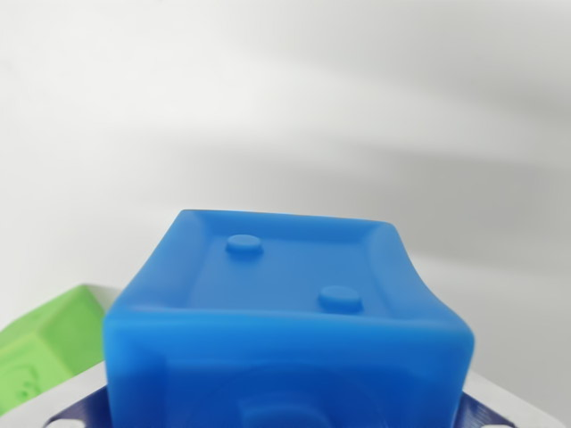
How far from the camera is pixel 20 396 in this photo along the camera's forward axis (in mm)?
218

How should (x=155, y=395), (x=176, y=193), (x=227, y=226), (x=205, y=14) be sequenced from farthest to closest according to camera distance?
(x=176, y=193), (x=205, y=14), (x=227, y=226), (x=155, y=395)

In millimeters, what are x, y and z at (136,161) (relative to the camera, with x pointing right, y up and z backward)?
(-80, 28, -233)

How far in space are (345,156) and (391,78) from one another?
4.4cm

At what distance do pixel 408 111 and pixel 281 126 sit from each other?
2.50 inches

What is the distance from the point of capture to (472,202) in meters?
0.239

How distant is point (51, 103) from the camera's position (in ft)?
0.737

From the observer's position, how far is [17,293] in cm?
25.5

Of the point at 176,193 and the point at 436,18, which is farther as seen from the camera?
the point at 176,193

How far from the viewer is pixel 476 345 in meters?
0.263

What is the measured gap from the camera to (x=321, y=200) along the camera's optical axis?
0.239m

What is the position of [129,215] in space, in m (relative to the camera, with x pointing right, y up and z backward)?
(-0.087, 0.000, -0.241)

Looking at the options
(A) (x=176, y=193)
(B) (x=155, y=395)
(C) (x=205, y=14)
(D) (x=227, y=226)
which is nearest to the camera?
(B) (x=155, y=395)

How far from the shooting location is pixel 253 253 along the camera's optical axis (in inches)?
3.63

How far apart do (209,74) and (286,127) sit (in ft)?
0.148

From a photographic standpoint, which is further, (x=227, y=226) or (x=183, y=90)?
(x=183, y=90)

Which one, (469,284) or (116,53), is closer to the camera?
(116,53)

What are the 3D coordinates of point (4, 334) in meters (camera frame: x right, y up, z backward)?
(-0.150, -0.062, -0.237)

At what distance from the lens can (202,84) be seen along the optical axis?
222mm

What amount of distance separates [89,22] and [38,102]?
47mm

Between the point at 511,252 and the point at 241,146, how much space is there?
15.6 cm

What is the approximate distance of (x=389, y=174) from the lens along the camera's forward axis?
23.5 cm

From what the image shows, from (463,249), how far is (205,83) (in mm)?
161
